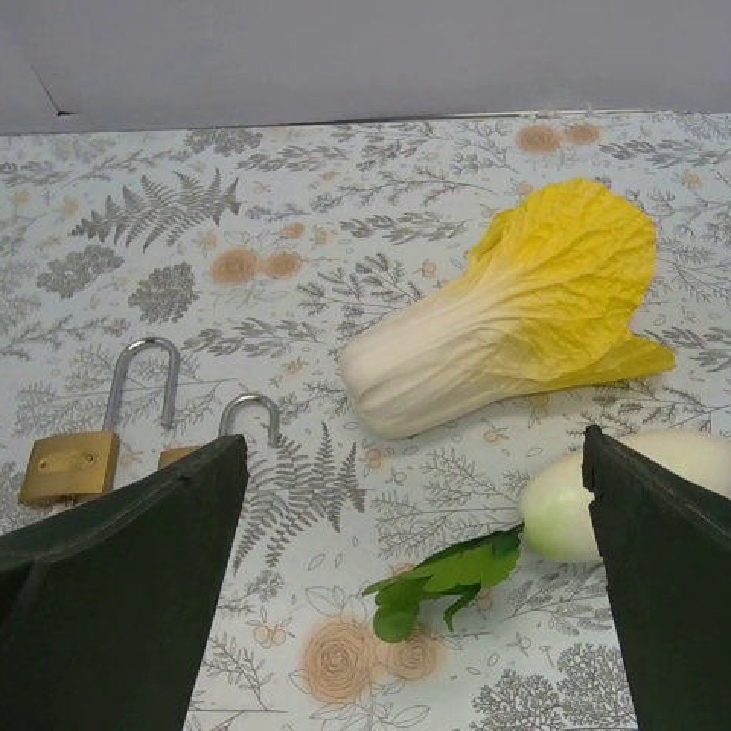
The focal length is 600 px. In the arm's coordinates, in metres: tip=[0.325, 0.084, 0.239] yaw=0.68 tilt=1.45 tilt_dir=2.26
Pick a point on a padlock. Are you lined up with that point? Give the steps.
Padlock: pixel (72, 465)
Going straight down, the gripper lands at: (448, 584)
Error right in the image ≈ -0.251 m
Error up in the image ≈ 0.096 m
Image right, in the arm's axes = (cos(yaw), sin(yaw)) = (cos(0.68), sin(0.68)) = (0.778, 0.629)
Image up, in the arm's axes = (-sin(yaw), cos(yaw)) = (-0.629, 0.778)
Move = error right × image right + error up × image up = -0.251 × (0.778, 0.629) + 0.096 × (-0.629, 0.778) = (-0.256, -0.083) m
Target = tip + move = (0.325, 0.084) + (-0.256, -0.083) = (0.069, 0.001) m
Length of the move = √((-0.256)² + (-0.083)²) = 0.269 m
Lined up (within 0.02 m)? 0.269 ≥ 0.02, so no
